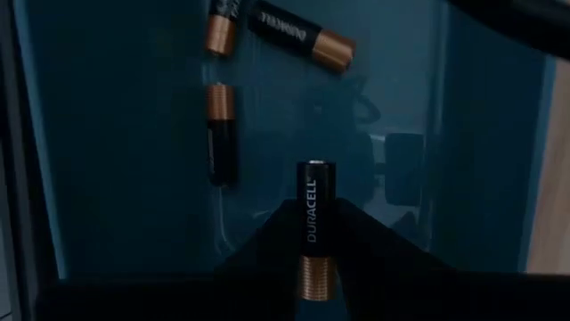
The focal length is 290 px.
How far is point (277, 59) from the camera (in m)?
0.136
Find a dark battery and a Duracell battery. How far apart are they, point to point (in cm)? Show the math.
Dark battery: at (223, 135), depth ≈ 13.6 cm
Duracell battery: at (276, 25), depth ≈ 12.4 cm
Difference in the image plane ≈ 5.3 cm
Depth difference = 13.6 - 12.4 = 1.2 cm
Total distance = √(difference in the image plane² + depth difference²) = √(5.3² + 1.2²) = 5.4 cm
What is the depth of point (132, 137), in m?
0.104
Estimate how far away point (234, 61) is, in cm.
13.8
